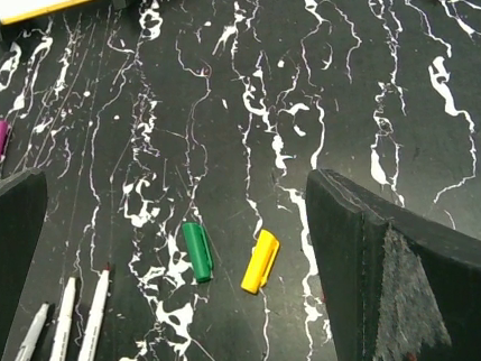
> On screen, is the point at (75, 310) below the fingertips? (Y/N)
Y.
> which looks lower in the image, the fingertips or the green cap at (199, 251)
The green cap at (199, 251).
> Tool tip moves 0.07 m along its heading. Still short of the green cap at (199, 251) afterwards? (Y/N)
N.
